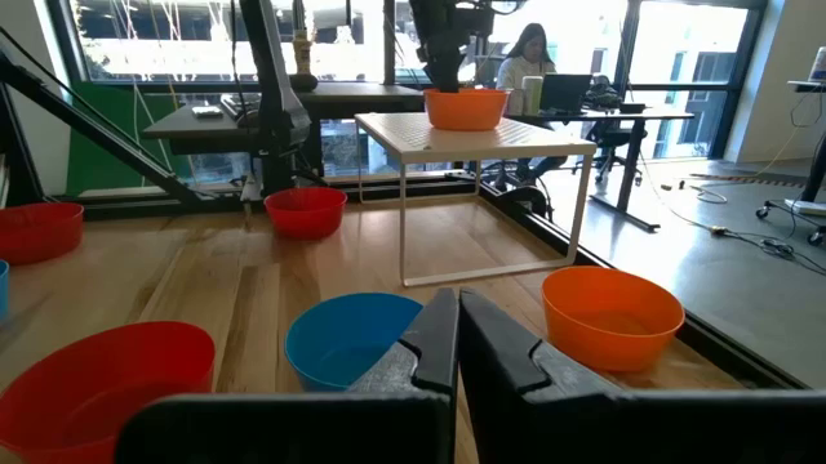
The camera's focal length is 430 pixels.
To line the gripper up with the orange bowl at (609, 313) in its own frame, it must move 16.4cm down.
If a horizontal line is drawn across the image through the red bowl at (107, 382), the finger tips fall above it.
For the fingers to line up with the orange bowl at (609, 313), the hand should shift 17.3cm to the right.
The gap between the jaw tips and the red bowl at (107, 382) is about 33.5cm.
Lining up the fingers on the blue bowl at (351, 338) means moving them 7.3cm to the left and 16.0cm down.
